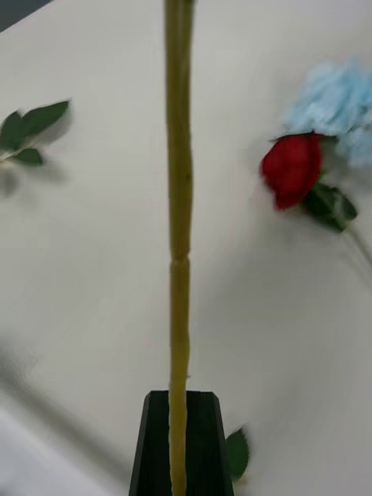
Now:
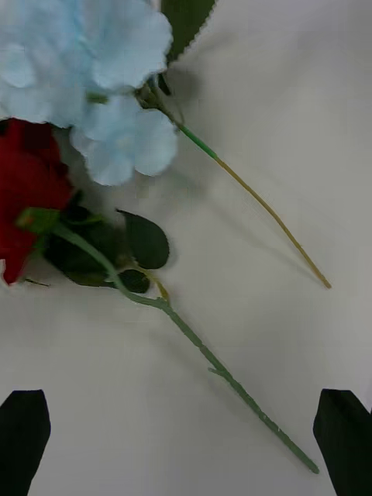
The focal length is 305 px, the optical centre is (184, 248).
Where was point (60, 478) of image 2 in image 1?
[294, 312]
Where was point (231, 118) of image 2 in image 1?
out of view
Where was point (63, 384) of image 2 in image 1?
[298, 267]
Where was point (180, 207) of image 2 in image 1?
[358, 194]
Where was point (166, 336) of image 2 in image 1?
[349, 258]
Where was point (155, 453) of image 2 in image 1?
[341, 317]
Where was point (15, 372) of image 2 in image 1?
[275, 255]
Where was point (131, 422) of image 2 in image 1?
[330, 297]
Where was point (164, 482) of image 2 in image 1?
[345, 333]
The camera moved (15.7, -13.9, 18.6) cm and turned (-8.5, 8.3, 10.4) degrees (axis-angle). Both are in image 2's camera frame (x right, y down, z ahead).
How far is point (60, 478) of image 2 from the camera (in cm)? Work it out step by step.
Match in image 1: (294, 312)
Lens distortion: too large to triangulate
Estimated depth ≈ 18.3 cm
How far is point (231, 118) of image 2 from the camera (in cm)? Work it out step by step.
Match in image 1: out of view, so can't triangulate
Estimated depth ≈ 26.0 cm
